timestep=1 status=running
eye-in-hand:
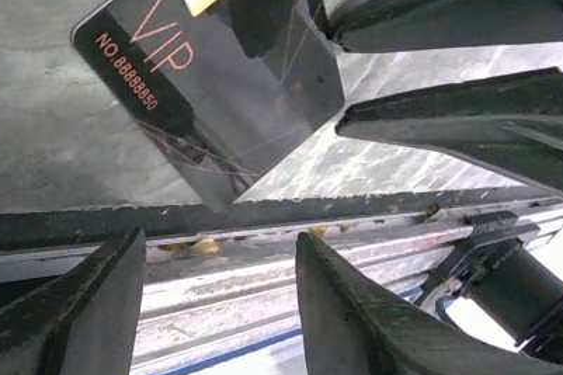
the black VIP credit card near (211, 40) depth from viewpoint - 12 centimeters
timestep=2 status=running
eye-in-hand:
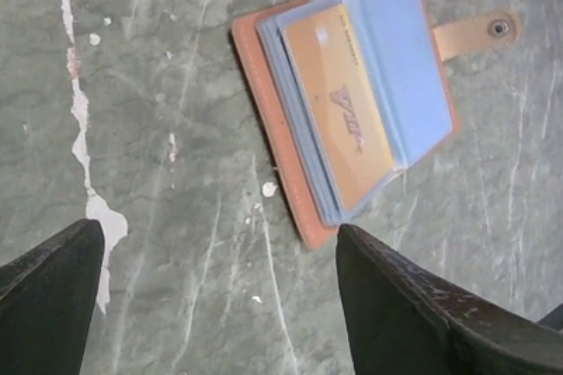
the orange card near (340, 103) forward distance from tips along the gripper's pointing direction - 10 centimeters
